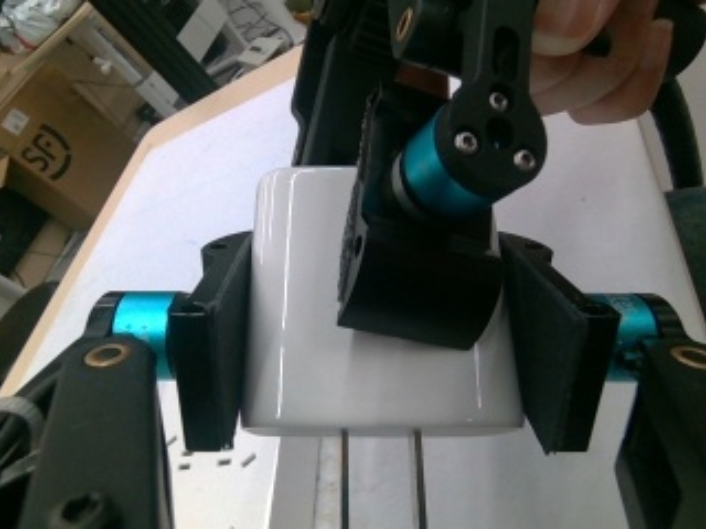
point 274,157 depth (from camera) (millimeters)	421
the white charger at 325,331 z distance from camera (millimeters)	86
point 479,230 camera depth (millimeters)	76
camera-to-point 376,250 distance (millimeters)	71
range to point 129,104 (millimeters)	3251
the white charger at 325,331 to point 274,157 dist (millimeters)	358
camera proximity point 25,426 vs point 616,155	point 25,426
